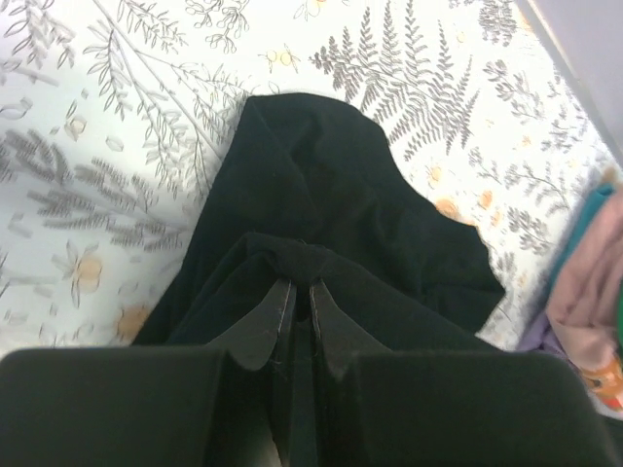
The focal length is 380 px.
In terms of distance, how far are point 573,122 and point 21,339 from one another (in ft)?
1.590

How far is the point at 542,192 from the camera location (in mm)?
383

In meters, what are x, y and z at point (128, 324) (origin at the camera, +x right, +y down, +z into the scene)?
(-0.094, 0.047, 0.202)

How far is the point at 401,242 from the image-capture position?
0.278 m

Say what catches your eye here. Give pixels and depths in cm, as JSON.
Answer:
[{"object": "shirt", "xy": [331, 195], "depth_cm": 24.1}]

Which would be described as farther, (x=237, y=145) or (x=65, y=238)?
(x=237, y=145)

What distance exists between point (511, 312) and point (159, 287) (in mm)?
367

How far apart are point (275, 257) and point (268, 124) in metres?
0.103

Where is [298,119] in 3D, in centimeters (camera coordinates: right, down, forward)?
(-0.3, -6.8, 22.1)

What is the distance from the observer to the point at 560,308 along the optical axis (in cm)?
39.9

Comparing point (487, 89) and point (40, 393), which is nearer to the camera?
point (40, 393)

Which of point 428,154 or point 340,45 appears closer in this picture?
point 340,45

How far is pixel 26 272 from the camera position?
0.173 m

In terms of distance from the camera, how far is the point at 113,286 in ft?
0.637

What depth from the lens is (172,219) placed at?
0.202 meters

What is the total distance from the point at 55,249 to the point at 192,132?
8.6 centimetres

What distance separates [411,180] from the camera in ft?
0.932

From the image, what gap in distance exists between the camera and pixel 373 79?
24.6cm
